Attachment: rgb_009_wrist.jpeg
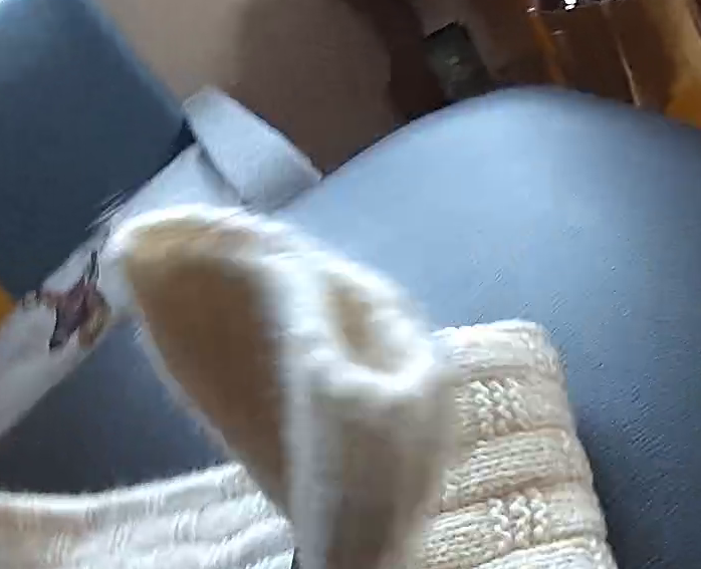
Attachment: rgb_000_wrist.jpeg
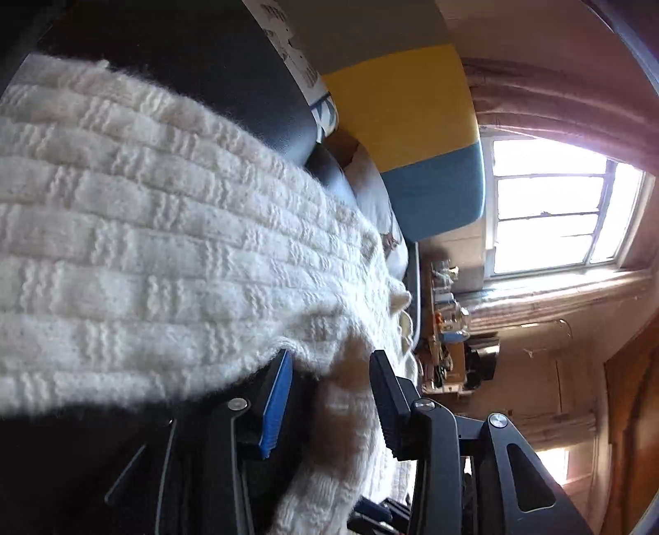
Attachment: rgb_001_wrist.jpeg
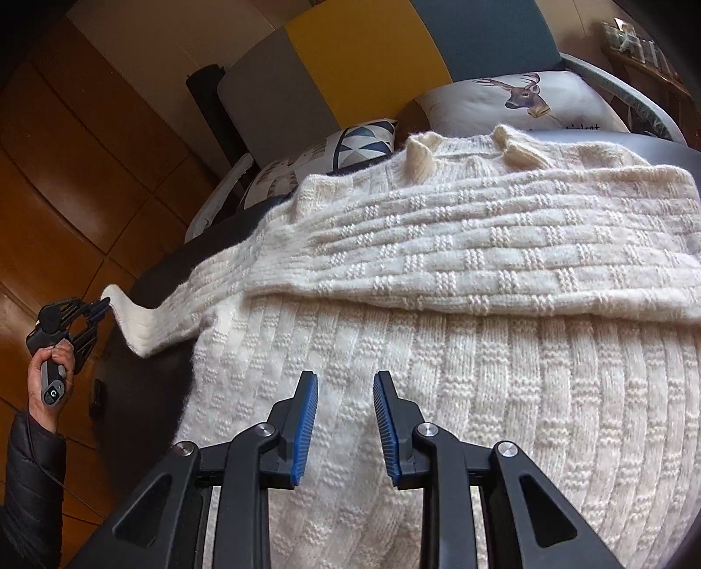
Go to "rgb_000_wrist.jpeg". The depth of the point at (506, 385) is 2.32 metres.
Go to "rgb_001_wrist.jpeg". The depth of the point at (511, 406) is 0.10 metres.
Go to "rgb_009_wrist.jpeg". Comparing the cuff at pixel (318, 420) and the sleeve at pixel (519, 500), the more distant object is the sleeve.
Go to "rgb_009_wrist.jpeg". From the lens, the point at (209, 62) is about 1.11 metres away.
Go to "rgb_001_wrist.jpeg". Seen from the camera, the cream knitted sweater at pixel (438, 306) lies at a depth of 0.14 metres.
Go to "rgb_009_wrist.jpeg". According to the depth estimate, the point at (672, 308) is 0.18 metres from the camera.
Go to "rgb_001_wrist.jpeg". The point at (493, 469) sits 0.06 metres from the camera.
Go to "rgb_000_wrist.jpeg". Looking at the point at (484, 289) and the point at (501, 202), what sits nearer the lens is the point at (501, 202).
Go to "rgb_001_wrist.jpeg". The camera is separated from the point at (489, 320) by 0.13 metres.
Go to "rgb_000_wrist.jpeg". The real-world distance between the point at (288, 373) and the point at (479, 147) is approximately 0.97 metres.
